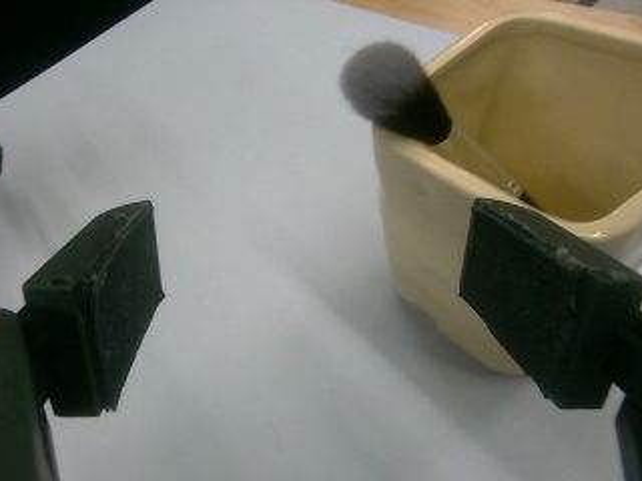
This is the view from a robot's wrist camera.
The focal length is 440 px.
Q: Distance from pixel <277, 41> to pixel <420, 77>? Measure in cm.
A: 30.7 cm.
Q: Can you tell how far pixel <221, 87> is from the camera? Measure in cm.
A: 37.6 cm.
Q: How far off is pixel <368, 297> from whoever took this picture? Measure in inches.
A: 9.2 in.
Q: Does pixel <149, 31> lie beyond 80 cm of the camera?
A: No.
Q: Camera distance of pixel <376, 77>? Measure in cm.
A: 13.1 cm.
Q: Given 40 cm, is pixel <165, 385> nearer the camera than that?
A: Yes.
